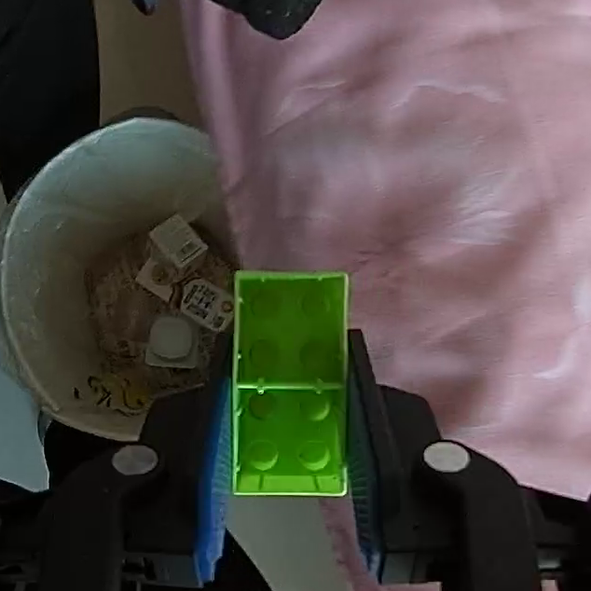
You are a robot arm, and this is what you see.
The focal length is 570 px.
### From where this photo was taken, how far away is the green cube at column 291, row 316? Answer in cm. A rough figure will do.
11

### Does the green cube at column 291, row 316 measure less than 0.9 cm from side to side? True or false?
False

